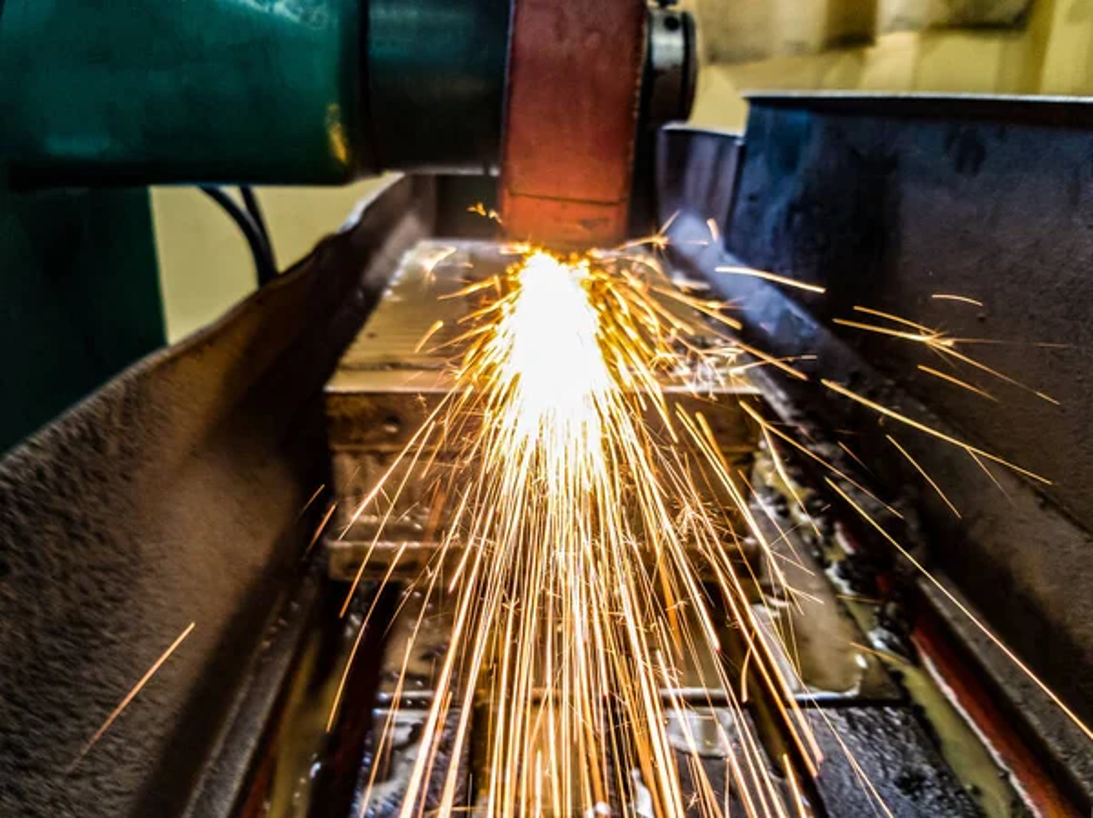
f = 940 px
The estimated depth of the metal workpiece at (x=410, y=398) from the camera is fifteen inches.
